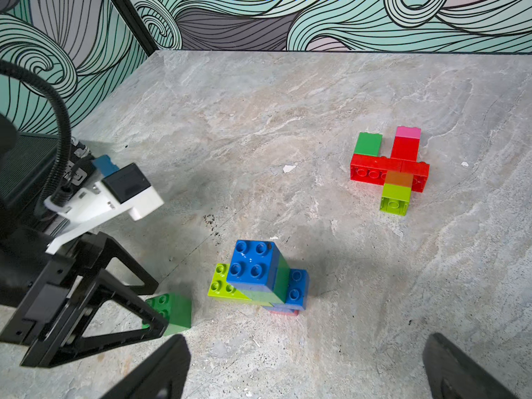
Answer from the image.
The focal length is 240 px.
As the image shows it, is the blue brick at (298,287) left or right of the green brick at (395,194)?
left
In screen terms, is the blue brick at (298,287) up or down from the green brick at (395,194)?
down
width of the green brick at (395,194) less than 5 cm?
yes
